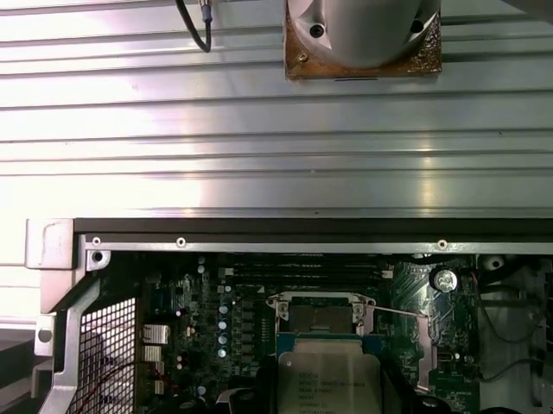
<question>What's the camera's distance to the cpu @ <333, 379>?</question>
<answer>13.6 cm</answer>
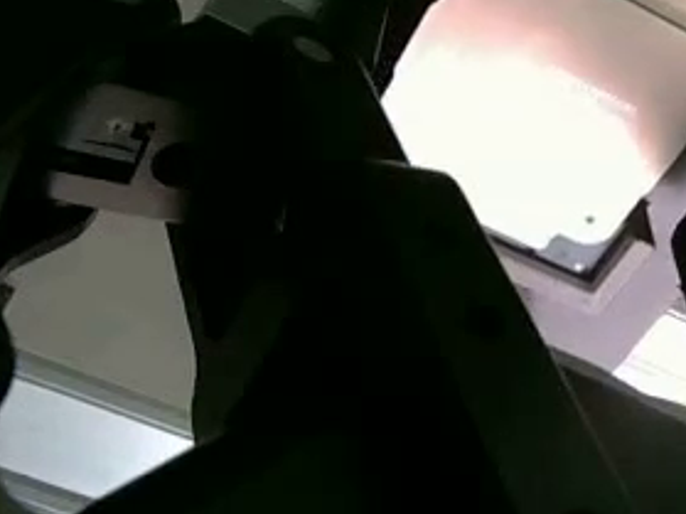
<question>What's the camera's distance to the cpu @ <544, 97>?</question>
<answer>13.6 cm</answer>
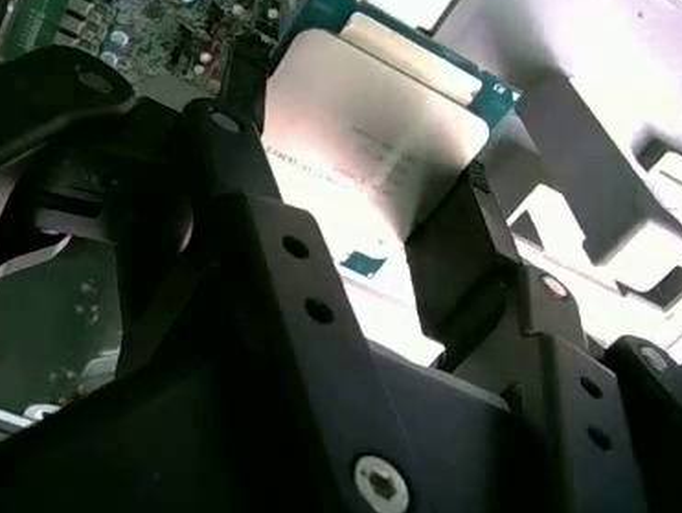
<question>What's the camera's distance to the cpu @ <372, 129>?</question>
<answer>14.9 cm</answer>
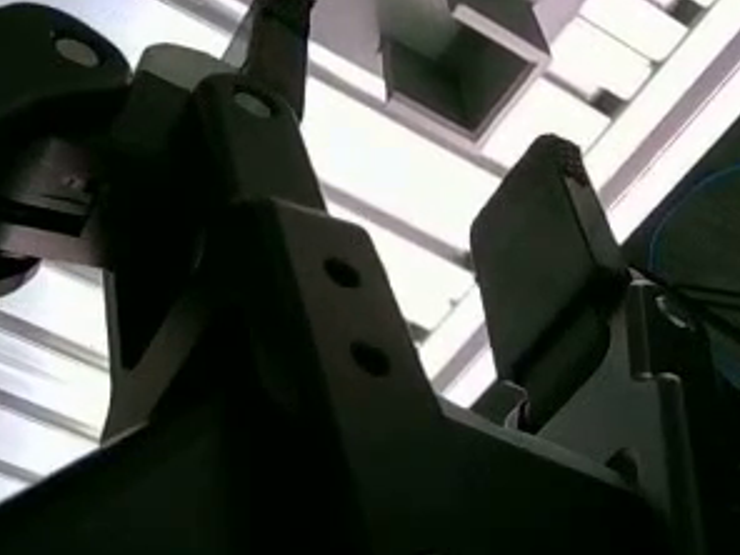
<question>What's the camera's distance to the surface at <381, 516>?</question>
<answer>7.1 cm</answer>
